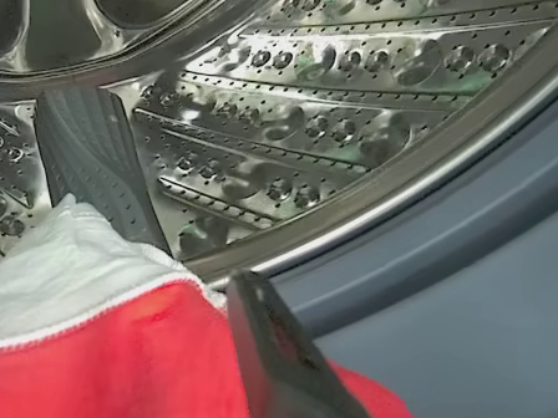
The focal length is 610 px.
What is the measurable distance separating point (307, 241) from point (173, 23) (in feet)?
0.850

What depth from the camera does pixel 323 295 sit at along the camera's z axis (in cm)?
20.1

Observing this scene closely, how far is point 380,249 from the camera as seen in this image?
0.200 meters

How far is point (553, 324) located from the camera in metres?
0.161

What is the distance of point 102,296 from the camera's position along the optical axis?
6.19 inches

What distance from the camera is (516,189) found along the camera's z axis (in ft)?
0.610

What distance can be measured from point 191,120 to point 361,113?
4.39 inches

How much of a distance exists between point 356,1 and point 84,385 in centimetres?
29.8

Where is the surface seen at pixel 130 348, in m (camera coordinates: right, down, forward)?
(-0.037, 0.036, 0.152)

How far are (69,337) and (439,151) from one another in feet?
0.411

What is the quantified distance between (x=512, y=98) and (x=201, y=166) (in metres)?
0.214

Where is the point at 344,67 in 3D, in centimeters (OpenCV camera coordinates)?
(3.7, -8.2, 37.1)

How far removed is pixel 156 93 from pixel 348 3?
138 millimetres

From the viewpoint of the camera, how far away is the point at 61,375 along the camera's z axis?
144 millimetres

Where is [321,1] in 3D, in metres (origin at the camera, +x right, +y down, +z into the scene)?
(0.026, -0.127, 0.385)

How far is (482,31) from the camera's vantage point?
335mm

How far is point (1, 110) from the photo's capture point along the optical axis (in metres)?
0.386

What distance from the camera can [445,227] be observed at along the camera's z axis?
194 millimetres
